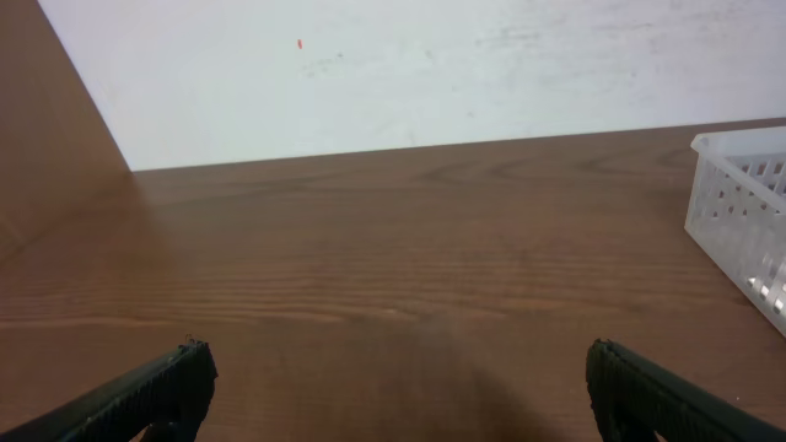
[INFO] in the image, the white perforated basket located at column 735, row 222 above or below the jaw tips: above
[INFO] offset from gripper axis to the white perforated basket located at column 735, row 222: right: 255 millimetres / down: 59 millimetres
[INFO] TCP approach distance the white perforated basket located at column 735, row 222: 195 millimetres
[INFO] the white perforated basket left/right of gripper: right
